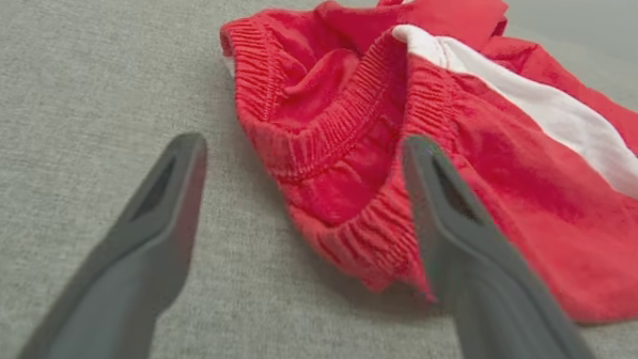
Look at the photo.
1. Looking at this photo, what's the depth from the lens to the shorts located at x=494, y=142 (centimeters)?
19.4 cm
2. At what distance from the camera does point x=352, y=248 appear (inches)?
6.4 in
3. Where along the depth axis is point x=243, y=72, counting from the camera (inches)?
8.0 in
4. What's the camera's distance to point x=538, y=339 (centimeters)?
6.7 cm
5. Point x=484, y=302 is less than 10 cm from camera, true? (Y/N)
Y
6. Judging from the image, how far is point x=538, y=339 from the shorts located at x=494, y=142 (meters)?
0.136 m
